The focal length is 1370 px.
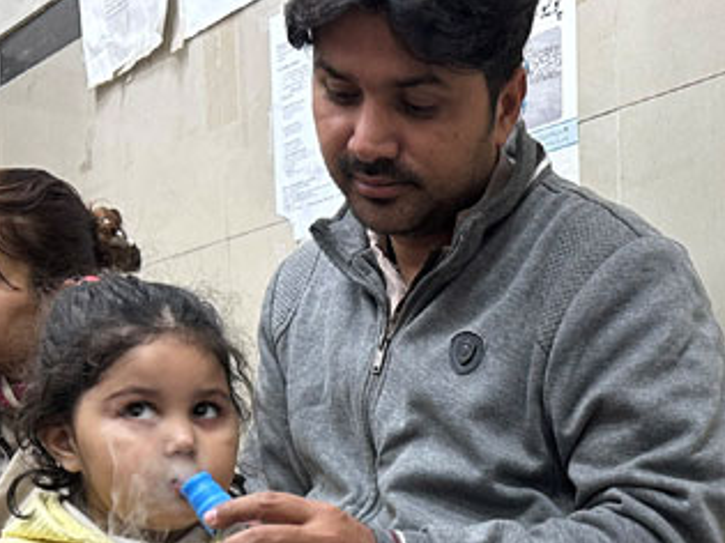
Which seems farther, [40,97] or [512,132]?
[40,97]

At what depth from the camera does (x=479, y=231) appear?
128 cm

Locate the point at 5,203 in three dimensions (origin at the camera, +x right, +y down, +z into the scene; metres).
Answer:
(-0.46, -0.09, 1.81)

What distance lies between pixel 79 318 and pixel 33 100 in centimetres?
184

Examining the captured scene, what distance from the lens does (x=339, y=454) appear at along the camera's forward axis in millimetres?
1346

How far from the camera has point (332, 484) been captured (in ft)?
4.46

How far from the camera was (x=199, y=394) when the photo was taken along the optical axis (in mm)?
1187

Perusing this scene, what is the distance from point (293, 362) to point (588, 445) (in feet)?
1.28

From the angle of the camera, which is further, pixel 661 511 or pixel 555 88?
pixel 555 88

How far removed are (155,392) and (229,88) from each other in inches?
47.8

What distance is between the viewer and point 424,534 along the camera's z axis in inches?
42.9

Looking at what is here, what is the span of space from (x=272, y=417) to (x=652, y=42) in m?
0.59

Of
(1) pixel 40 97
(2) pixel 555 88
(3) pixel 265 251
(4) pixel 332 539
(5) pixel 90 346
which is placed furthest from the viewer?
(1) pixel 40 97

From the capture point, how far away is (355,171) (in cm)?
125

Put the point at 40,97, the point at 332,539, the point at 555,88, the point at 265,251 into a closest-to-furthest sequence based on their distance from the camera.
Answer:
the point at 332,539
the point at 555,88
the point at 265,251
the point at 40,97

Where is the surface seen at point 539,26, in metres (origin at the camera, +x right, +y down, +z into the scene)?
(0.21, -0.30, 1.67)

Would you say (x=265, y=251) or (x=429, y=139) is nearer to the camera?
(x=429, y=139)

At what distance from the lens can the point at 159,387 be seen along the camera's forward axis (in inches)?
46.5

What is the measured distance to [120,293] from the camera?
126 cm

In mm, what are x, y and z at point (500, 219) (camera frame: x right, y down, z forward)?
(130, -49, 1289)

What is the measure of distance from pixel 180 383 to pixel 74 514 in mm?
157

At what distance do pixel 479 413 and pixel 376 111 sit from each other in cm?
28

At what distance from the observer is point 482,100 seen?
48.5 inches
